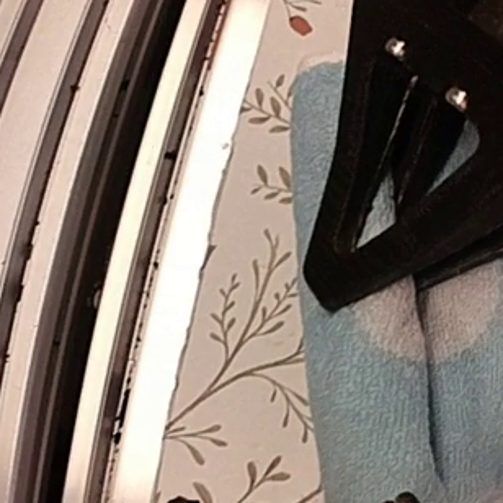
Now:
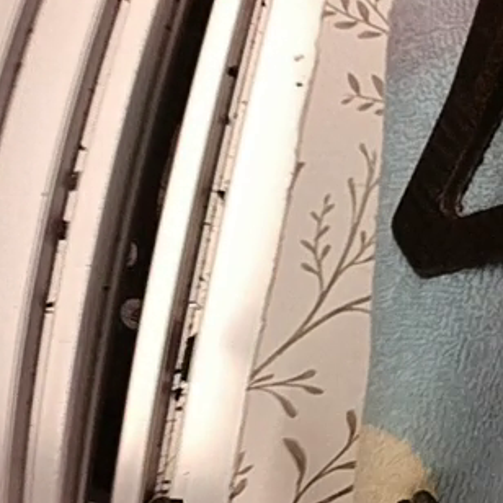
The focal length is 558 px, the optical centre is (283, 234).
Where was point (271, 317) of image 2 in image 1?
[184, 378]
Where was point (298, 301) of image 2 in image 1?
[206, 365]
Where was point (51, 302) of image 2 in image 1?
[8, 354]
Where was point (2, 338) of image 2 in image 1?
out of view
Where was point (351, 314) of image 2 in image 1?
[252, 379]
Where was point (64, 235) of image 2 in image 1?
[20, 298]
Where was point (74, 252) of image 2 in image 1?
[27, 313]
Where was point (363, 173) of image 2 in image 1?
[266, 256]
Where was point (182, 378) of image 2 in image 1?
[120, 424]
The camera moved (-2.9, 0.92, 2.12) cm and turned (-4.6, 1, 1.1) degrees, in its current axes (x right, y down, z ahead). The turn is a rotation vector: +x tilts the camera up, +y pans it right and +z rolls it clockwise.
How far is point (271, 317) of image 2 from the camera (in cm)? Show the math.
In image 1: (184, 378)
Lens distortion: small
Without the rotation = (184, 378) rotated by (4.6, -1, -1.1) degrees = (178, 333)
Parallax in x = 178 - 271 = -93 px
Pixels from centre = 178 - 283 = -105 px
Depth = (focal length · move right - pixels from centre · move ahead) / parallax = (558 · (-2.9) - (-105) · 2.12) / (-93) = (-1618.2 - (-222.6)) / (-93) = -1395.6 / (-93) = 15.0 cm
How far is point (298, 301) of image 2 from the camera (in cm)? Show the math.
In image 1: (206, 365)
Lens distortion: small
Without the rotation = (206, 365) rotated by (4.6, -1, -1.1) degrees = (199, 320)
Parallax in x = 199 - 298 = -99 px
Pixels from centre = 199 - 283 = -84 px
Depth = (focal length · move right - pixels from centre · move ahead) / parallax = (558 · (-2.9) - (-84) · 2.12) / (-99) = (-1618.2 - (-178.08)) / (-99) = -1440.12 / (-99) = 14.5 cm
